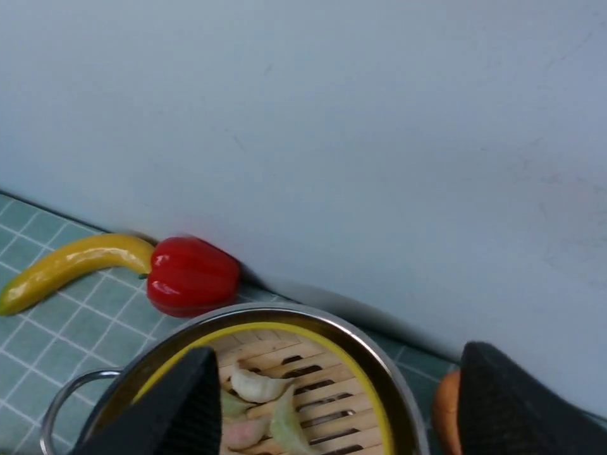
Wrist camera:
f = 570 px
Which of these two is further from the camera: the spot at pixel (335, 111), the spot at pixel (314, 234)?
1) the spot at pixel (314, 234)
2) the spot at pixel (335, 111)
1)
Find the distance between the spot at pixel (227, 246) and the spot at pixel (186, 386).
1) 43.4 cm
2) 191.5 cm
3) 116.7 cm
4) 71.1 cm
1)
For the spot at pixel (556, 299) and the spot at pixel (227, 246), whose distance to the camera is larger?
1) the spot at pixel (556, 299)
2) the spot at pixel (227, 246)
2)
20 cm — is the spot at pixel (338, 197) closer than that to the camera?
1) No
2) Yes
1)
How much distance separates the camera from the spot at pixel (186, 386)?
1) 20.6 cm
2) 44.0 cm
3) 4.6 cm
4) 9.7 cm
4)
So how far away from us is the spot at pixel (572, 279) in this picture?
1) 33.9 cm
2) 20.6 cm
1)
